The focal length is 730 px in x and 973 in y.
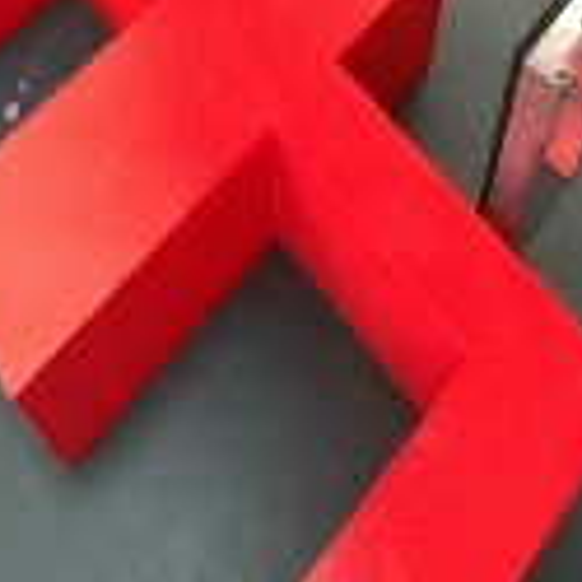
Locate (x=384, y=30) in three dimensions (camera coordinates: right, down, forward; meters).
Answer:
(0.019, -0.039, 0.142)

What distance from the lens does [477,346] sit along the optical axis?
118mm

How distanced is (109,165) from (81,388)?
0.028m

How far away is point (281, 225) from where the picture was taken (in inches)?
5.68

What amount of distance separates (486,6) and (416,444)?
92 mm

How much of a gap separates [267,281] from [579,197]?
6.7cm

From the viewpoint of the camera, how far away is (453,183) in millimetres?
152

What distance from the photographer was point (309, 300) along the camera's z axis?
14.4cm

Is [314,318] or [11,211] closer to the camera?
[11,211]

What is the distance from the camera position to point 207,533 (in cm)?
13.1

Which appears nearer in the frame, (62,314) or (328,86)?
(62,314)

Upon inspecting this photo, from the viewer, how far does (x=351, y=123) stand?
131mm

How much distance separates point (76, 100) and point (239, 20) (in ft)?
0.108

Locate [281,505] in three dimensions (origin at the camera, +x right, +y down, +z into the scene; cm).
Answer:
(-0.2, 2.8, 13.2)

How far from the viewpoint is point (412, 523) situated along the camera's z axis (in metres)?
0.101

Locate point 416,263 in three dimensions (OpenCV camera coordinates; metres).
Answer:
(0.021, -0.004, 0.123)

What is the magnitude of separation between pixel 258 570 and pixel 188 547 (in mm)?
13

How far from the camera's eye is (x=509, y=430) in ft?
0.372

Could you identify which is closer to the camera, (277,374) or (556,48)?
(556,48)

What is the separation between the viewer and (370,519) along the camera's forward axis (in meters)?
0.101

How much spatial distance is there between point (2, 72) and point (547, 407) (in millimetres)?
128
